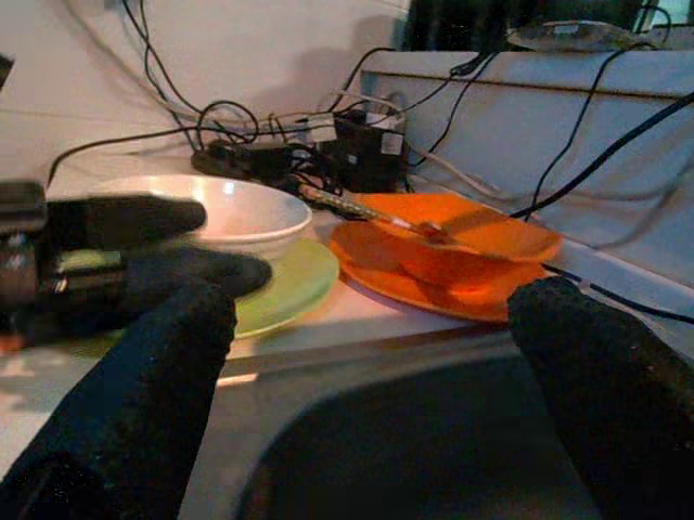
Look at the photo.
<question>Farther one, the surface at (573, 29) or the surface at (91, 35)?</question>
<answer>The surface at (91, 35).</answer>
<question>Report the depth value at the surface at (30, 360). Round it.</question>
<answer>0.25 metres.</answer>
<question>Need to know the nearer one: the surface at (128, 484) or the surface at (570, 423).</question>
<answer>The surface at (128, 484).</answer>
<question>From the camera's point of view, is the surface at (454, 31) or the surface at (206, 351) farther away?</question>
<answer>The surface at (454, 31).</answer>
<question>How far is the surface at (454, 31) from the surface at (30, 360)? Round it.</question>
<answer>0.73 metres.</answer>
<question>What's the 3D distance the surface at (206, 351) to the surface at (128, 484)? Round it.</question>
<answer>0.03 metres.</answer>
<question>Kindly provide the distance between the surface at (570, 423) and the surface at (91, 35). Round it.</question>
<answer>0.80 metres.</answer>
